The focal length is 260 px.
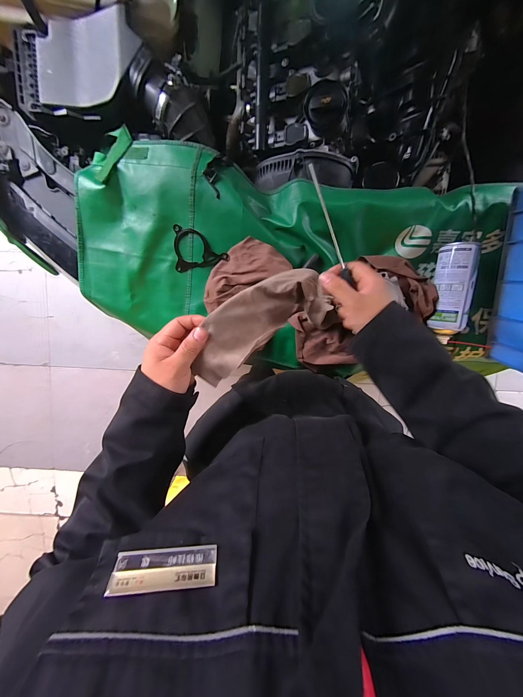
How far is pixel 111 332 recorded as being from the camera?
1.49 m

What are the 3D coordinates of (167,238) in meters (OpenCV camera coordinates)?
(-0.187, -0.219, 0.518)

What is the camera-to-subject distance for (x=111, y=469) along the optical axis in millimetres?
290

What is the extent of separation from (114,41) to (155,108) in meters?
0.10

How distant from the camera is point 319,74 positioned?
0.52 m

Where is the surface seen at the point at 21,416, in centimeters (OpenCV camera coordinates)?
(-139.5, 39.3, 151.1)

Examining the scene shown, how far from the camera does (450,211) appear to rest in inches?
18.86

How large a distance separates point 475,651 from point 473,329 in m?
0.56

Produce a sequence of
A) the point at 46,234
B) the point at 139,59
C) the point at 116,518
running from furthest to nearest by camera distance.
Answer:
the point at 46,234 → the point at 139,59 → the point at 116,518

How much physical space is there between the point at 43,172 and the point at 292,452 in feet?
2.20

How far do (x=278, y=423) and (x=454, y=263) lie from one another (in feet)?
1.45

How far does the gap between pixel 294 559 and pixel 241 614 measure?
1.76 inches

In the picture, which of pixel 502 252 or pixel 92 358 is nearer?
pixel 502 252

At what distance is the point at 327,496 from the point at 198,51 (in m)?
0.91

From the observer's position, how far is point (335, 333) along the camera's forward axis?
1.774 feet

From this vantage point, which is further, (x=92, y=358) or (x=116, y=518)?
(x=92, y=358)

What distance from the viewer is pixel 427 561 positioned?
177 mm

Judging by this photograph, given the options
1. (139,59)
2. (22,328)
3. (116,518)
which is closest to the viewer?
(116,518)

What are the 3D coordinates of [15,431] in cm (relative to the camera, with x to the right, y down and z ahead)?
(-143.2, 48.2, 151.4)

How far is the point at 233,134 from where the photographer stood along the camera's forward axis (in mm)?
592

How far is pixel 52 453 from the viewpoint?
1.52 m

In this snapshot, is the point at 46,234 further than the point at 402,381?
Yes

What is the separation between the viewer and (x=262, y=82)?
0.52 m
